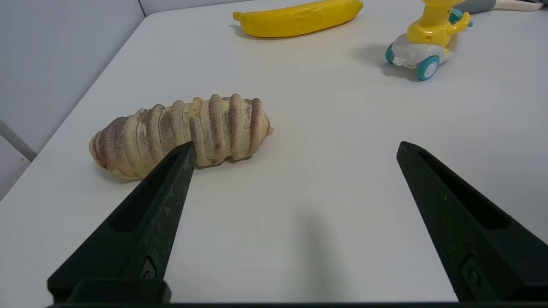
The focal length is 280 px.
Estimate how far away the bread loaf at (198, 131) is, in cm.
23.5
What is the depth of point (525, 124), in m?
0.24
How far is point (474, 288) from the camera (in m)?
0.08
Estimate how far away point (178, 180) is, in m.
0.10
